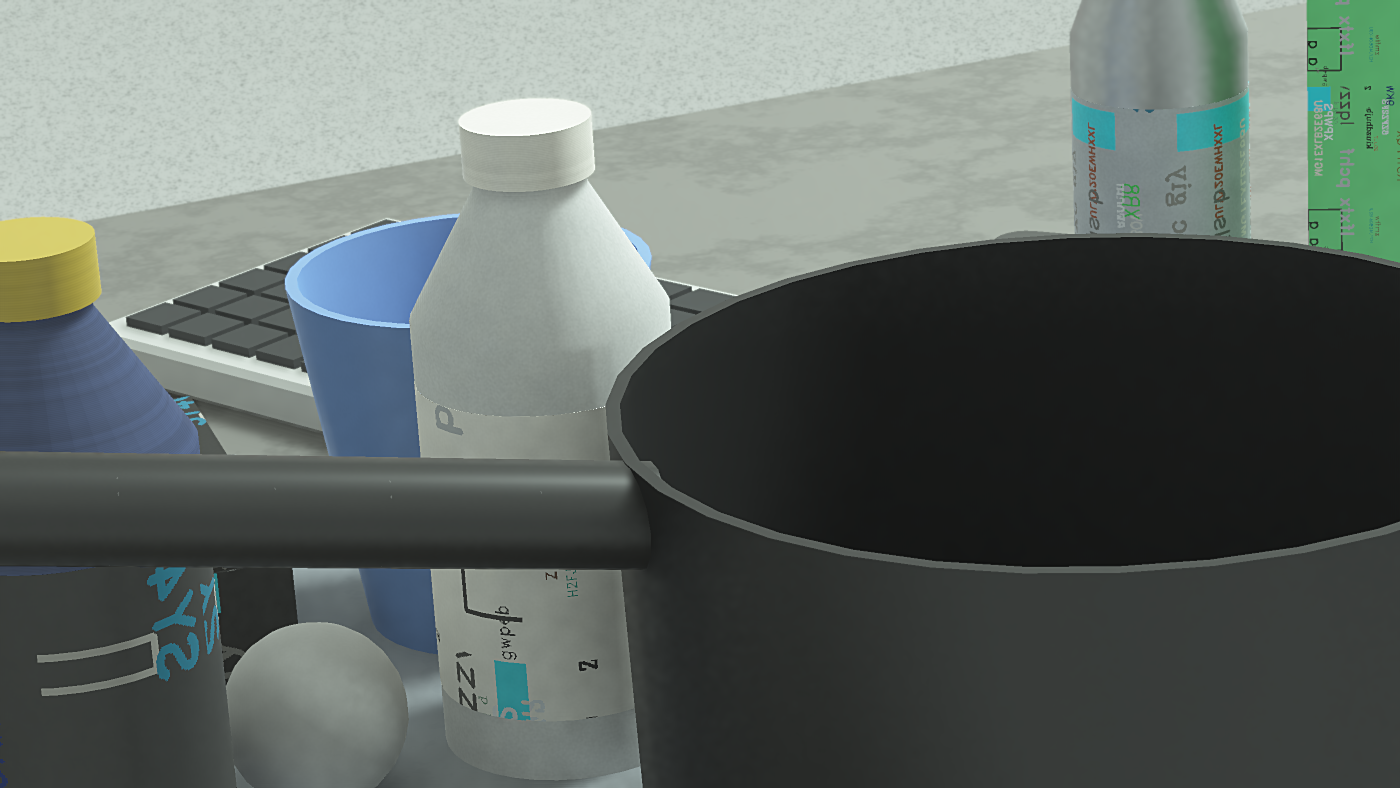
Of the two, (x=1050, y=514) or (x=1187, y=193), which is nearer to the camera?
(x=1050, y=514)

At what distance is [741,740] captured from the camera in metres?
0.785

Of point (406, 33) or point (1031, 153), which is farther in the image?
point (406, 33)

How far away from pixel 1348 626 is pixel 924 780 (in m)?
0.084

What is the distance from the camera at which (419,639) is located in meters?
1.006

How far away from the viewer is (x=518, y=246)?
0.901m

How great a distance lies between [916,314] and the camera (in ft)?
3.014

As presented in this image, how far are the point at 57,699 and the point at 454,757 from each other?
137 millimetres

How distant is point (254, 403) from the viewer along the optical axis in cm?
117.1

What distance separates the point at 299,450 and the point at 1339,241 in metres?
0.298

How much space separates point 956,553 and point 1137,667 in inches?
7.87

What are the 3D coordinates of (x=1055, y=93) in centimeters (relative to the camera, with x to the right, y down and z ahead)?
(12.7, -10.8, 144.6)

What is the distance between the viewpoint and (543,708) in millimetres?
927

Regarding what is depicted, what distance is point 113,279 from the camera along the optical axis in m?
1.307

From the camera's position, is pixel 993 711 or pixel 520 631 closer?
pixel 993 711

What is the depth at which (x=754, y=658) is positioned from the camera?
2.540ft

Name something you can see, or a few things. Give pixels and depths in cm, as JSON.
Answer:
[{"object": "bottle", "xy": [531, 389], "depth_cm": 90.0}]

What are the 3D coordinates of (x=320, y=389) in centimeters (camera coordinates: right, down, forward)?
(-9.3, -0.1, 99.1)
